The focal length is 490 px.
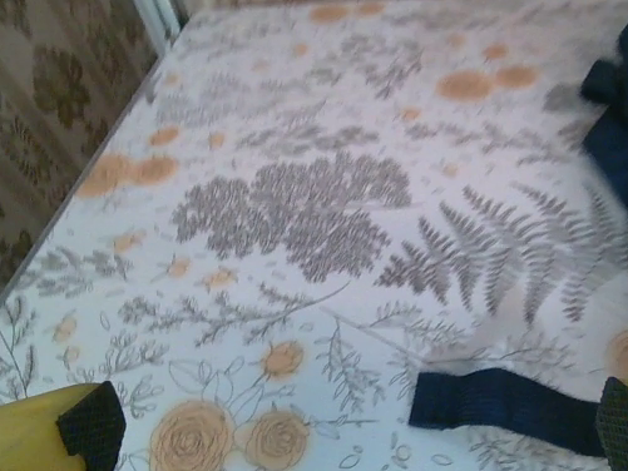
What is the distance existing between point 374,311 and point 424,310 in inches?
1.03

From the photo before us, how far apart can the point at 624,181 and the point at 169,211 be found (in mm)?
282

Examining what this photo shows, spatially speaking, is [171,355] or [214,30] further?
[214,30]

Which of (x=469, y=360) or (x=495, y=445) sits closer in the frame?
(x=495, y=445)

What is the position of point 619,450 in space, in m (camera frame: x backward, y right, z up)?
(-0.084, 0.055, -0.039)

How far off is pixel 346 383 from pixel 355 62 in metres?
0.284

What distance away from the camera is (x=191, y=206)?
332 millimetres

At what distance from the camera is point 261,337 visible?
259mm

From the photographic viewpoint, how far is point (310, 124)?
36.8cm

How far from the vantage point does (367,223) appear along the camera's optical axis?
11.66 inches

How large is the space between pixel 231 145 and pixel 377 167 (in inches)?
4.46

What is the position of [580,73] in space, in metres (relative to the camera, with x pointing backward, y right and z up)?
(-0.355, 0.205, 0.124)

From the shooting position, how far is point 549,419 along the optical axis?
0.667 ft

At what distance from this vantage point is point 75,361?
270 millimetres

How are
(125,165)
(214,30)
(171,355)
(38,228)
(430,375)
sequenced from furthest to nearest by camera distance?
(214,30)
(38,228)
(125,165)
(171,355)
(430,375)

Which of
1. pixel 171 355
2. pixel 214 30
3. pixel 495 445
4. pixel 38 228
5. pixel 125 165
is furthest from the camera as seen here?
pixel 214 30

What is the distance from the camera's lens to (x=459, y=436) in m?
0.210

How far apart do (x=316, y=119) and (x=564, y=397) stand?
252 millimetres

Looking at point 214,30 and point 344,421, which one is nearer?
point 344,421

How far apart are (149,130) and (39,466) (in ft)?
1.158

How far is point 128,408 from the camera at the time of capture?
0.247m

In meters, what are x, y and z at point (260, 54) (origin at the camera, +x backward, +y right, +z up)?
(-0.445, -0.049, 0.165)

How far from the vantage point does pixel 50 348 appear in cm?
27.9
